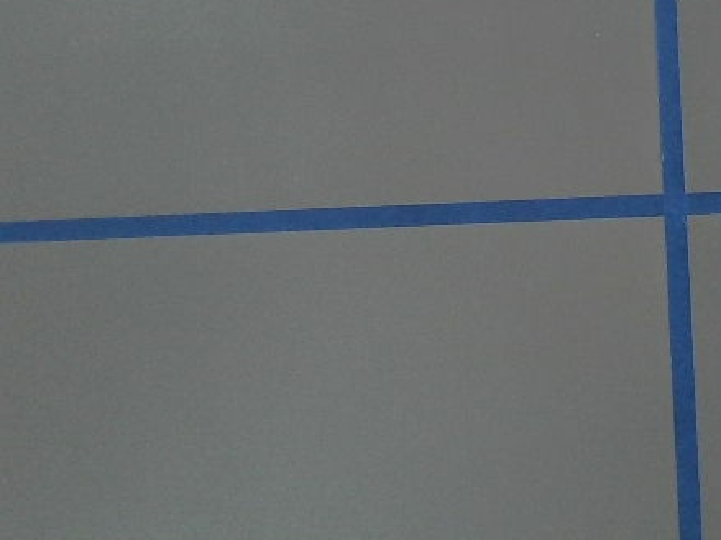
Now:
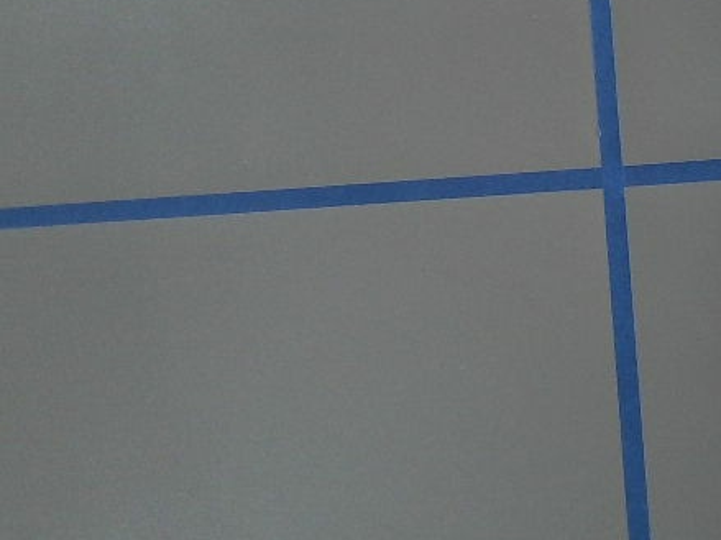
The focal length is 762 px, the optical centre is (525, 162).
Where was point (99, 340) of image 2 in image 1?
[147, 356]
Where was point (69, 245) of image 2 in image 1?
[118, 258]
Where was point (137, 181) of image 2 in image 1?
[187, 195]
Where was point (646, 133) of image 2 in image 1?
[711, 159]
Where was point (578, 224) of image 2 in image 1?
[638, 252]
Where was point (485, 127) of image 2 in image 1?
[543, 148]
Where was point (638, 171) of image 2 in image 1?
[701, 199]
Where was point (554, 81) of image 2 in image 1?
[616, 102]
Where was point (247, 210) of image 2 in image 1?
[298, 228]
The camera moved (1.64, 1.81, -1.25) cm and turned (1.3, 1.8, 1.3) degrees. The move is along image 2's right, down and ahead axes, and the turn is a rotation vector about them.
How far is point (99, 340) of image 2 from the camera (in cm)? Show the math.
Match in image 1: (147, 356)
Lens distortion: small
Without the rotation = (147, 356) rotated by (-1.3, -1.8, -1.3) degrees = (119, 387)
Shift in y = 387 - 340 = 47 px
Pixels from centre = 387 - 162 = 225 px
Depth = (focal length * move down - pixels from centre * move ahead) / shift = (762 * 1.81 - 225 * (-1.25)) / 47 = (1379.22 - (-281.25)) / 47 = 1660.47 / 47 = 35.3 cm
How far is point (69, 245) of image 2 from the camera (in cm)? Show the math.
Match in image 1: (118, 258)
Lens distortion: small
Without the rotation = (118, 258) rotated by (-1.3, -1.8, -1.3) degrees = (88, 287)
Shift in y = 287 - 245 = 42 px
Pixels from centre = 287 - 162 = 125 px
Depth = (focal length * move down - pixels from centre * move ahead) / shift = (762 * 1.81 - 125 * (-1.25)) / 42 = (1379.22 - (-156.25)) / 42 = 1535.47 / 42 = 36.6 cm
